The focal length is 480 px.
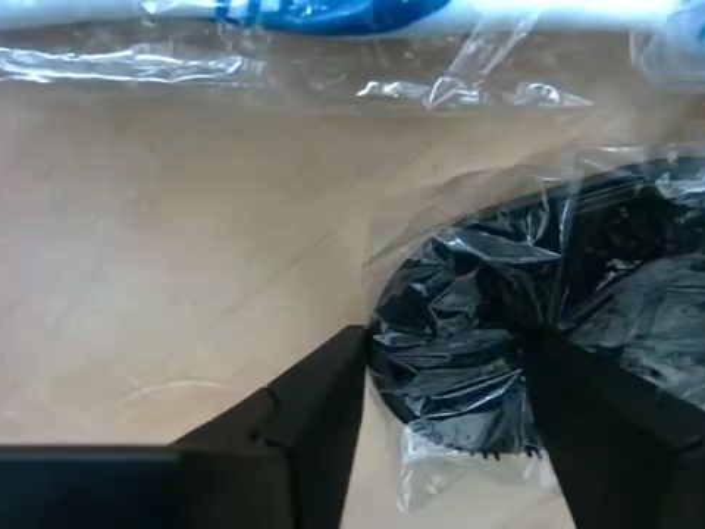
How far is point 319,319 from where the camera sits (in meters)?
0.094

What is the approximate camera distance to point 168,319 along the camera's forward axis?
95 mm

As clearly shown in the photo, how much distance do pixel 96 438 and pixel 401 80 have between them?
102mm

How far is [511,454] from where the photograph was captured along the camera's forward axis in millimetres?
108

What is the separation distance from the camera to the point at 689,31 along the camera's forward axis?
67 millimetres

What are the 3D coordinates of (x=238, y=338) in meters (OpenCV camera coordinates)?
(-0.022, 0.015, 0.097)

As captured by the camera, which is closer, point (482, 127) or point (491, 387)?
point (482, 127)

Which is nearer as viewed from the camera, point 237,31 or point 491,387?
point 237,31

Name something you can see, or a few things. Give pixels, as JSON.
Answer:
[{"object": "clear-wrapped white-blue toothbrush", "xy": [340, 16]}]

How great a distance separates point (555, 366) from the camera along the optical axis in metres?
0.082

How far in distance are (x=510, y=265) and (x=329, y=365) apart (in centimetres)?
3.7

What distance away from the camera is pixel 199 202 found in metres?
0.082

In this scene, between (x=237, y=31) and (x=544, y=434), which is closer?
(x=237, y=31)

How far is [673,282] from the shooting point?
0.088 meters

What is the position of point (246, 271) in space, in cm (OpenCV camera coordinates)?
(-1.9, 0.1, 8.9)

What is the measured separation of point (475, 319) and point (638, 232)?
3.4 centimetres

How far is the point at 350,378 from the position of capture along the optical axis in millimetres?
87

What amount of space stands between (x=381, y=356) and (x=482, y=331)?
0.021m
